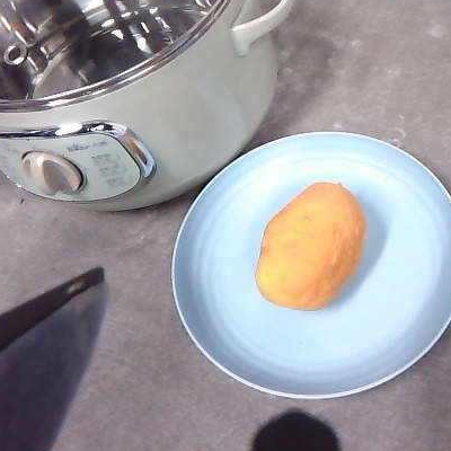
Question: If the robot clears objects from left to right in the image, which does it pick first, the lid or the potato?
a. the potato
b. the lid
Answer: b

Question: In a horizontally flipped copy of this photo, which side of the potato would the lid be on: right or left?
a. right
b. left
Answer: a

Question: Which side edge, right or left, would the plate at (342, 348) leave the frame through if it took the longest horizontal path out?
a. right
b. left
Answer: b

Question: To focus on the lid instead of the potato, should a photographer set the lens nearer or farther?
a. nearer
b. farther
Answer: b

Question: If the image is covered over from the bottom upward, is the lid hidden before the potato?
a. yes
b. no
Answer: b

